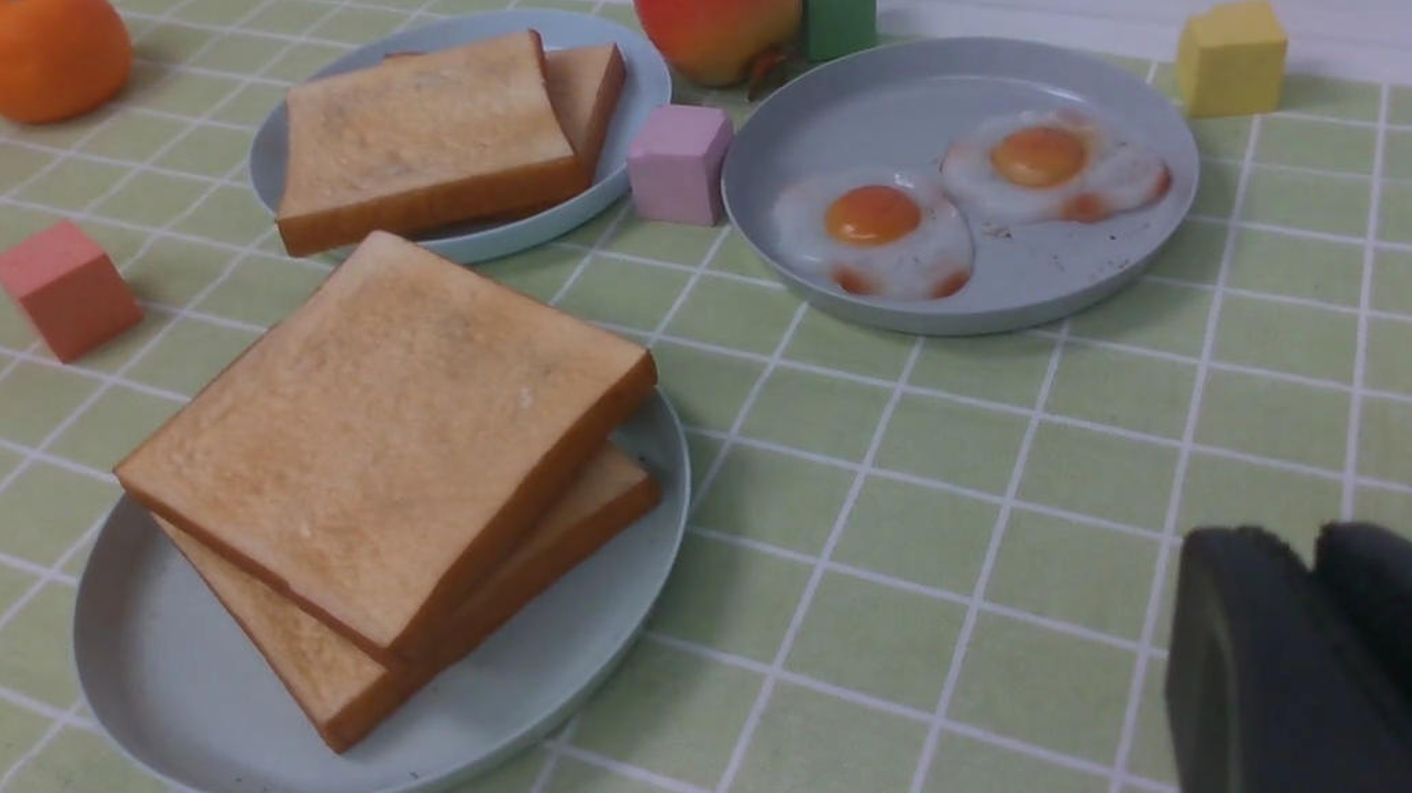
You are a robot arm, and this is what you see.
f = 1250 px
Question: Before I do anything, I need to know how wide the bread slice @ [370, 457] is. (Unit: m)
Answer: Around 0.116 m

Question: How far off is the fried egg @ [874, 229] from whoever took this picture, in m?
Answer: Around 0.485 m

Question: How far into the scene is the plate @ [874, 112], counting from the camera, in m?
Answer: Around 0.557 m

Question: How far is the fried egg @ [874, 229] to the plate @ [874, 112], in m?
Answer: Around 0.093 m

